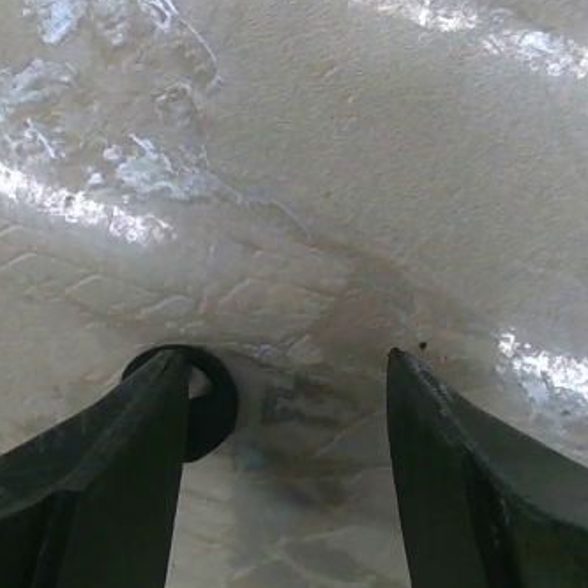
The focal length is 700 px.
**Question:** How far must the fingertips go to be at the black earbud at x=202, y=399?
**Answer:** 0.024 meters

